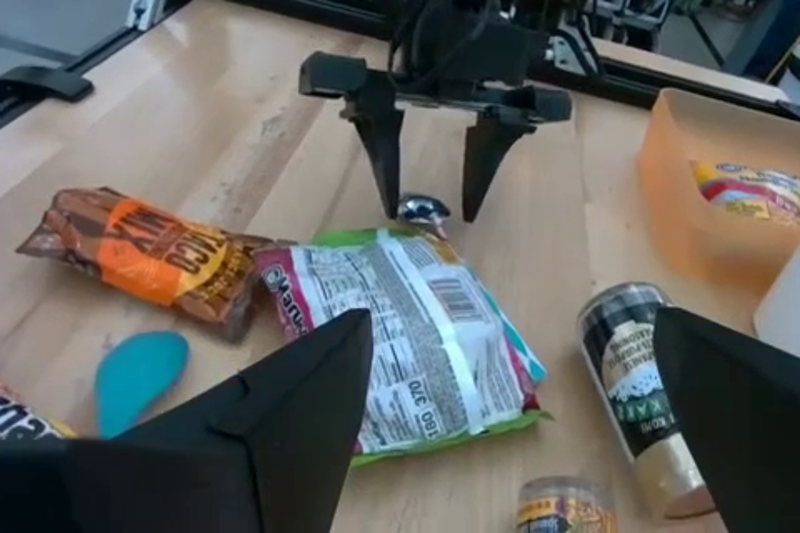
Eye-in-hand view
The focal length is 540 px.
> What is the up/down distance the TCP must travel in the tool frame to align with the spoon near (140, 368)? No need to be exact.
From the hand camera's perspective, the spoon near (140, 368) is offset from the gripper centerline by 9 cm down.
> I need the distance from the fingertips to the packet near (177, 260). No need to be exact.
Measured from the fingertips, the packet near (177, 260) is 24 cm away.
> How much lateral travel brings the tool tip in line with the spoon near (140, 368)? No need to be exact.
The left/right gap between the gripper fingers and the spoon near (140, 368) measures 16 cm to the left.
> How far forward, along the gripper's axis, is the spoon near (140, 368) from the tips of the jaws? No need to be exact.
Along the gripper's pointing direction, the spoon near (140, 368) lies ahead of the fingertips by 12 cm.
